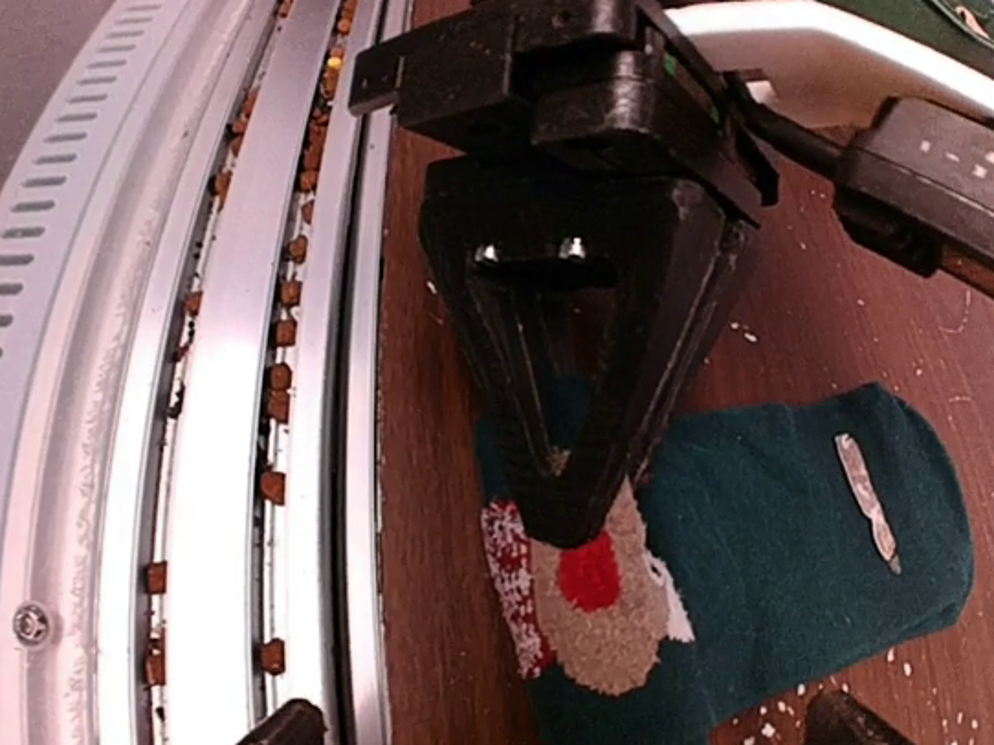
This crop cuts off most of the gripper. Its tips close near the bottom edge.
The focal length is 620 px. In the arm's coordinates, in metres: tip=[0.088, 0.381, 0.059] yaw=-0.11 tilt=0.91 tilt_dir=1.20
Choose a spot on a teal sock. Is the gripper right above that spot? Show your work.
Teal sock: at (773, 591)
Going straight down, the gripper lands at: (501, 725)
Gap right in the picture ≈ 0.076 m
Gap up in the picture ≈ 0.033 m
Picture right, in the arm's axes = (cos(yaw), sin(yaw)) = (cos(-0.11), sin(-0.11)) = (0.994, -0.110)
Picture up, in the arm's axes = (-sin(yaw), cos(yaw)) = (0.110, 0.994)
Move = gap right · picture right + gap up · picture up = 0.076 · (0.994, -0.110) + 0.033 · (0.110, 0.994) = (0.079, 0.024) m
New position = tip + move = (0.088, 0.381) + (0.079, 0.024) = (0.167, 0.405) m
Length of the move = √(0.079² + 0.024²) = 0.083 m
Lined up (within 0.02 m)? 0.083 ≥ 0.02, so no
